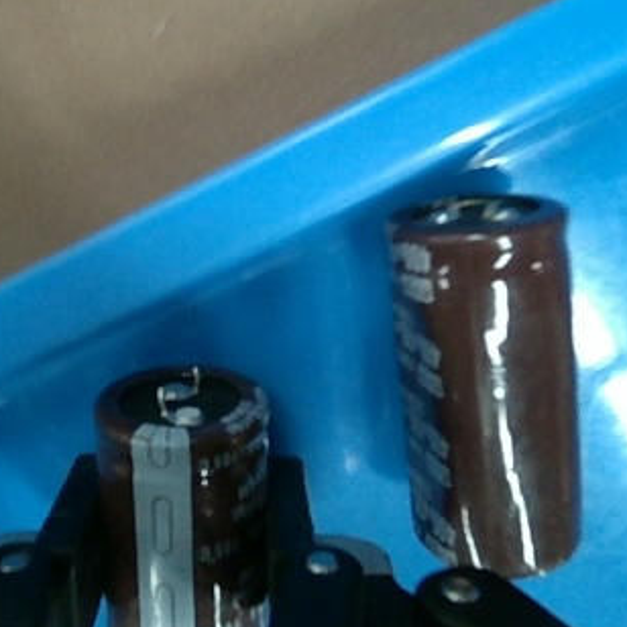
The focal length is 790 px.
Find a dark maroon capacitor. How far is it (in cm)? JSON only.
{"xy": [481, 263], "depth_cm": 12.1}
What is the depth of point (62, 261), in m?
0.124
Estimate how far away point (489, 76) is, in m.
0.116
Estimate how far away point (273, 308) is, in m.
0.151
